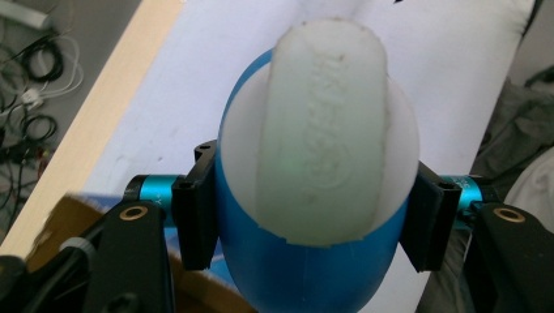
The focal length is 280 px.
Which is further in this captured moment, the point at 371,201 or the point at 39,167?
the point at 39,167

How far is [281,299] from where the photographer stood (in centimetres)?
8.5

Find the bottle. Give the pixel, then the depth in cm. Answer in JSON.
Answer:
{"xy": [307, 274], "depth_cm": 7.9}

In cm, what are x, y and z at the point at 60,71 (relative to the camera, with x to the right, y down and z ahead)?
(-93.9, -37.2, 122.0)

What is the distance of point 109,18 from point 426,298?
4.988 ft

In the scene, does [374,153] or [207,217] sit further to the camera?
[207,217]

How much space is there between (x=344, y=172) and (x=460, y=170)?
40.4 centimetres

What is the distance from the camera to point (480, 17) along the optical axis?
16.64 inches

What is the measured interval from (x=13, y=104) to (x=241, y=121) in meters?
1.60

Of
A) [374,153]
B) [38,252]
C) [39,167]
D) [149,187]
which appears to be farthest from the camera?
[39,167]

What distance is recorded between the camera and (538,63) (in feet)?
3.35

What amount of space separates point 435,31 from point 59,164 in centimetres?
63.0

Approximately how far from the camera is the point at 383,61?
0.07 meters

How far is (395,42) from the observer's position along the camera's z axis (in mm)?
428

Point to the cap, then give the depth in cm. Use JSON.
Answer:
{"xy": [323, 131], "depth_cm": 6.0}

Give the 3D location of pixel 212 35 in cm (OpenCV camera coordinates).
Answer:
(-10.5, -19.6, 45.7)

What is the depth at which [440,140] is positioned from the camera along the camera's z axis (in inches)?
15.67

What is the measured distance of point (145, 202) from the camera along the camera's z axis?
7.5cm

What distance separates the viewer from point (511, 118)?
40.9cm
